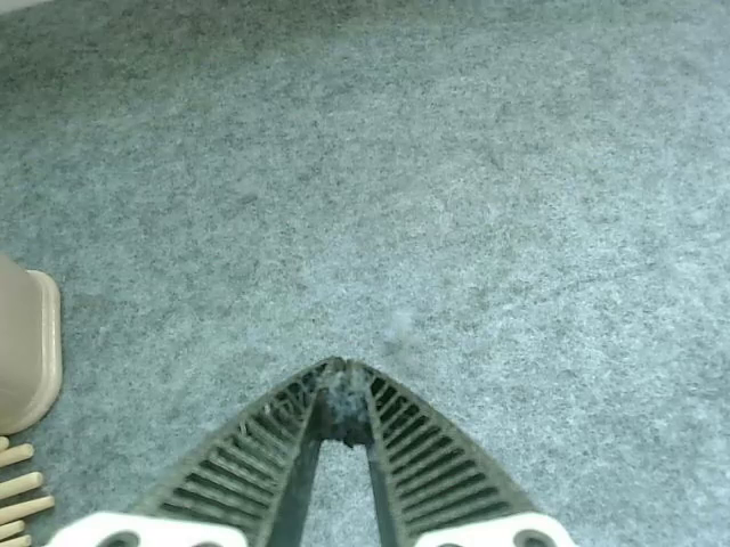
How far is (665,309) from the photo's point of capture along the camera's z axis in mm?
207

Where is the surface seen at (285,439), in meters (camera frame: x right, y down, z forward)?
(-0.017, 0.031, 0.095)

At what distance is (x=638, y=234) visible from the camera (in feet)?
0.740

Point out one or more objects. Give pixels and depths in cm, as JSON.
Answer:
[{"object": "grey carpet", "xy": [456, 171], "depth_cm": 24.8}]

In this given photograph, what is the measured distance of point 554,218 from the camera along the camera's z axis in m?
0.232

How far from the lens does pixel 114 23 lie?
31.5 centimetres

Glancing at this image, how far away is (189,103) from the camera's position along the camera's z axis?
278 mm

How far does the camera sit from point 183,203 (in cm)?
24.5

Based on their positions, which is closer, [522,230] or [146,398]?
[146,398]

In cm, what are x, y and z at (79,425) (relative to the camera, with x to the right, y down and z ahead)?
(-11.4, 5.8, 19.7)

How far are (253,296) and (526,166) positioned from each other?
141mm

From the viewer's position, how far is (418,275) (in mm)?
221

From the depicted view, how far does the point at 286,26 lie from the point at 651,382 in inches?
10.56

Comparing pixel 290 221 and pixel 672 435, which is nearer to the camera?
pixel 672 435

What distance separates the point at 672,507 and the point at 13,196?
31.3 cm

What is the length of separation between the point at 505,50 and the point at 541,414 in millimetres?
201

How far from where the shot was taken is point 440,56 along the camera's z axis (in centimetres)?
28.7

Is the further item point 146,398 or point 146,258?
point 146,258
